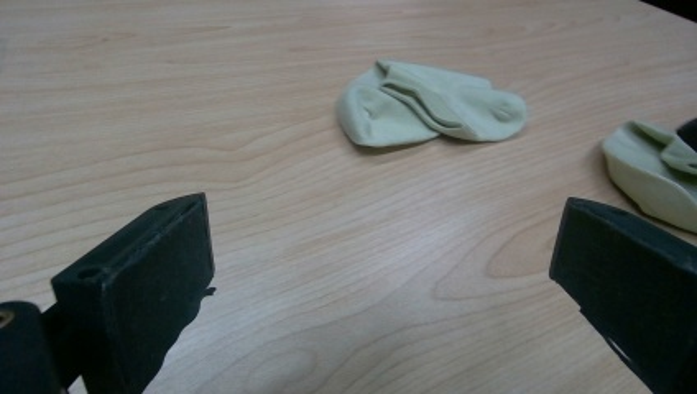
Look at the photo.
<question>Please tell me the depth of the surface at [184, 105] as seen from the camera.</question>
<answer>Around 22.0 centimeters</answer>
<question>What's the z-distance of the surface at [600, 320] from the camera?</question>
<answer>Around 7.7 centimeters</answer>
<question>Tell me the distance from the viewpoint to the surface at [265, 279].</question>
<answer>Around 14.3 centimeters</answer>
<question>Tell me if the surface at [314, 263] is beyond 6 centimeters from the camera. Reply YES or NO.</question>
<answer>YES</answer>
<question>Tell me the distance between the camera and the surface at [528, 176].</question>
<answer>Around 20.6 centimeters</answer>
